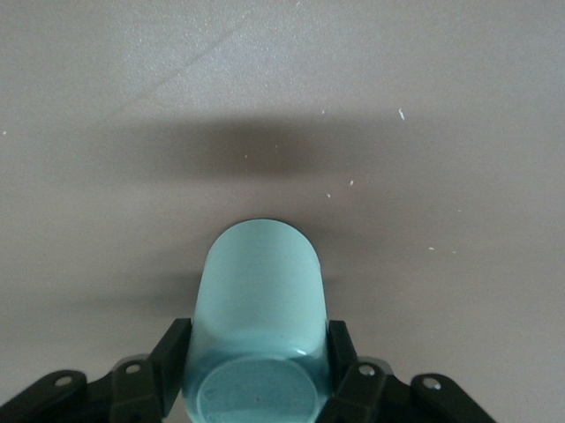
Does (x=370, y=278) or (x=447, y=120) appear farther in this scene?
(x=370, y=278)

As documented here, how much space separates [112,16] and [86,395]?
154 mm

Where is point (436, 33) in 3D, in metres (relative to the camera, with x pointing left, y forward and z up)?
(-0.073, 0.162, 0.086)

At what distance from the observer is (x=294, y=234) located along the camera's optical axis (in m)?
0.18

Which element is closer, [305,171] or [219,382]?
[219,382]

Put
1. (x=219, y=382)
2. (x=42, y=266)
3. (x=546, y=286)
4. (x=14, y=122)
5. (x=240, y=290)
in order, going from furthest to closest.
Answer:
(x=546, y=286)
(x=42, y=266)
(x=14, y=122)
(x=240, y=290)
(x=219, y=382)

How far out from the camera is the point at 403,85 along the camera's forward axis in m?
0.17

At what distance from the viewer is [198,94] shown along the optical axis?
166mm

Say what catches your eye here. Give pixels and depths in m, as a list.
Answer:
- cup (261, 282): 0.143 m

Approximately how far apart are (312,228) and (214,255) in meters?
0.06

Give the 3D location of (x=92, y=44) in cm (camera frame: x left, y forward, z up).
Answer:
(8.9, 15.6, 7.8)

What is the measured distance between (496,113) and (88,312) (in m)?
0.25

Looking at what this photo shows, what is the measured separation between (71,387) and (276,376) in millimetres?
64

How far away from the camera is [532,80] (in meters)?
0.17

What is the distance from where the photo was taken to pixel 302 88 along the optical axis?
0.549 ft

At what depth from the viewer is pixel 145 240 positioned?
0.19m

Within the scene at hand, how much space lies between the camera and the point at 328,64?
0.539 ft

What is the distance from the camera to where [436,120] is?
176mm
